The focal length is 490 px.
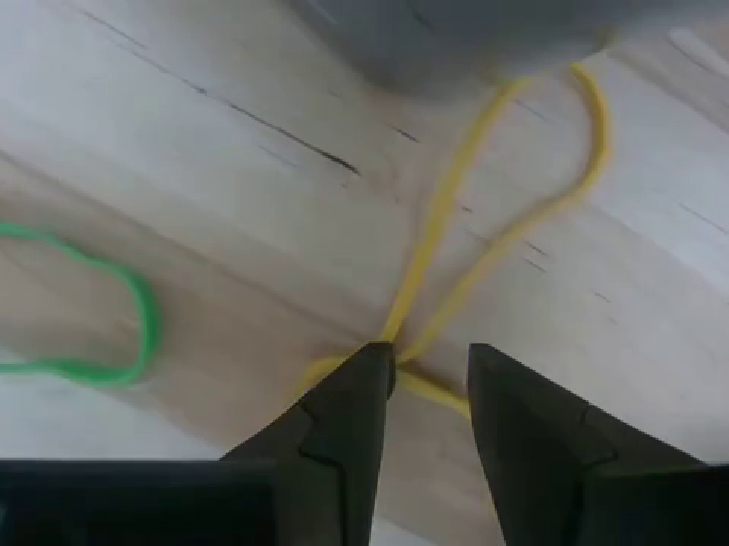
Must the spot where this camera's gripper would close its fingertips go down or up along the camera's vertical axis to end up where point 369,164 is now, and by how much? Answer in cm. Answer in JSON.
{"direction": "up", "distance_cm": 4.0}

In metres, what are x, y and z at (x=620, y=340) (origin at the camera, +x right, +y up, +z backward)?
(0.056, -0.015, -0.105)

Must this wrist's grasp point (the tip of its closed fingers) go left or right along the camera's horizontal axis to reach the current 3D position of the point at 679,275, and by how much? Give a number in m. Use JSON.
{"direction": "right", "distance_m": 0.055}

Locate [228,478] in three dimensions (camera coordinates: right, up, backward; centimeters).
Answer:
(-1.0, -1.5, -3.6)

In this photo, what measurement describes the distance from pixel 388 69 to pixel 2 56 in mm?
66

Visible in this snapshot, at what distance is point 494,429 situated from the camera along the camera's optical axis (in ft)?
0.283

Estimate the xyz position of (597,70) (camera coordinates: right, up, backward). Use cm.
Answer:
(4.6, 4.0, -9.6)

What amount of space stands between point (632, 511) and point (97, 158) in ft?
0.312

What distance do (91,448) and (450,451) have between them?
0.071 metres

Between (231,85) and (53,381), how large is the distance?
0.064m

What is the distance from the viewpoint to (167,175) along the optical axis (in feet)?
0.295

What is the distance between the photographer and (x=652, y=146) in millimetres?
100

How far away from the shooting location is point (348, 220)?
9.5 cm

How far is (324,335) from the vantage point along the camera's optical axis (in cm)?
9.7

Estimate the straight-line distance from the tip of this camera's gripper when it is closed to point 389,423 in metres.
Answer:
0.016

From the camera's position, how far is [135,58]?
8.7 centimetres

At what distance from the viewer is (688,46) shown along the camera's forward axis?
0.318 ft

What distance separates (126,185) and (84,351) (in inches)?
1.25

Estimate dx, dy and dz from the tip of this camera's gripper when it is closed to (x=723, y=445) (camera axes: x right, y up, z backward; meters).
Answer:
(0.071, -0.021, -0.003)

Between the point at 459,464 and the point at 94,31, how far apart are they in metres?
0.108

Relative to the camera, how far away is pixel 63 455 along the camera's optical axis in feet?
0.310

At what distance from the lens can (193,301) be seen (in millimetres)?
94
